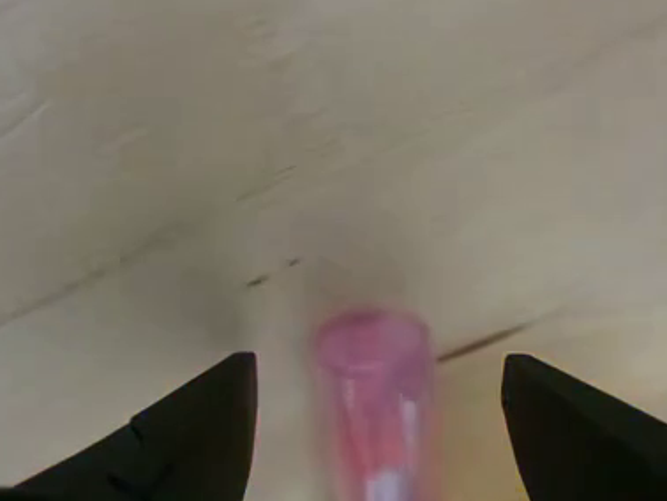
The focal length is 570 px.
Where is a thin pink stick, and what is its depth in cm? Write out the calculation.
Pixel: (373, 431)
Opposite edges: (335, 457), (433, 446)
Apparent span = √((433 − 335)² + (457 − 446)²) = 99 px
True span ≈ 2.6 cm
Depth = focal length × true span ÷ apparent span = 570 × 2.6 ÷ 99 = 15.0 cm
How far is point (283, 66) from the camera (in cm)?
10.4
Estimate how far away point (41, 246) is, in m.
0.104
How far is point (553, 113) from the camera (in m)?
0.127
